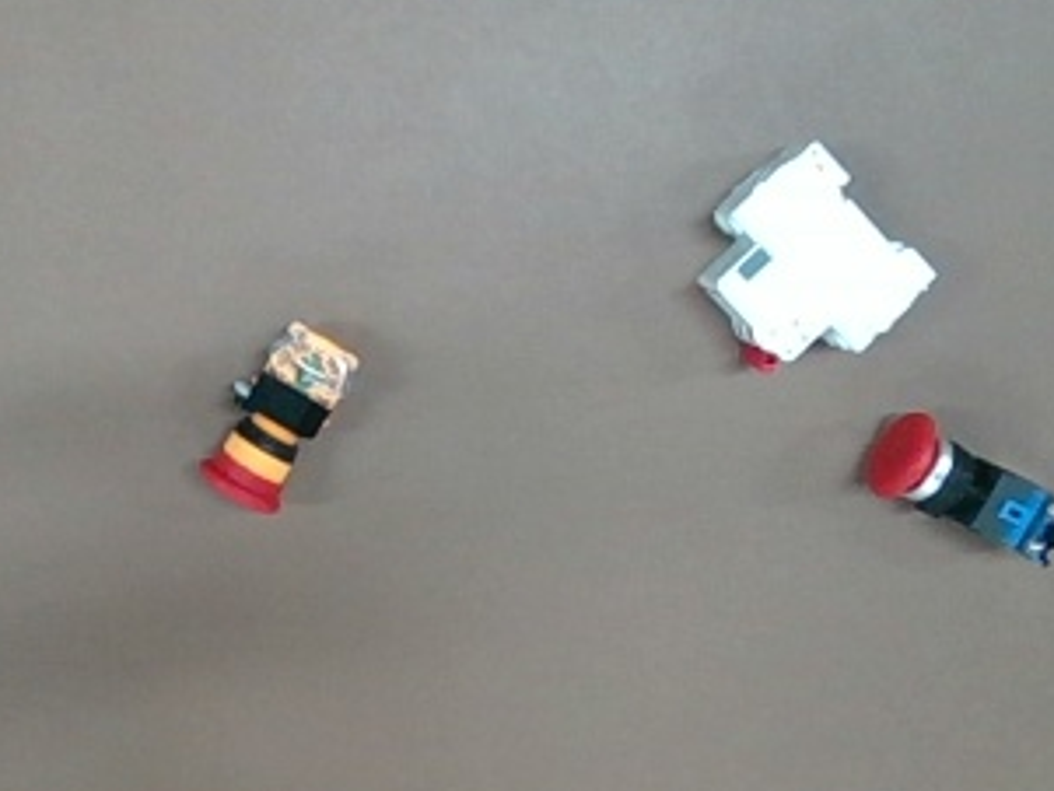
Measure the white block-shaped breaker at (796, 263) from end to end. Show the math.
True size ≈ 8.1 cm
Edges: (732, 190), (867, 342)
Size in the image = √((867 − 732)² + (342 − 190)²) = 203 px
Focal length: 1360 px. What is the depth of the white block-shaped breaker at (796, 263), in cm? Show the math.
Depth = focal length × true size / size in the image = 1360 × 8.1 / 203 = 54.3 cm
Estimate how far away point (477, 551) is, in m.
0.591
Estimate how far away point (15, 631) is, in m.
0.605
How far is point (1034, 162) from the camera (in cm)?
55.2
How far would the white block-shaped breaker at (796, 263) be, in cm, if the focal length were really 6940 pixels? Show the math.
Depth = focal length × true size / size in the image = 6940 × 8.1 / 203 = 276.9 cm
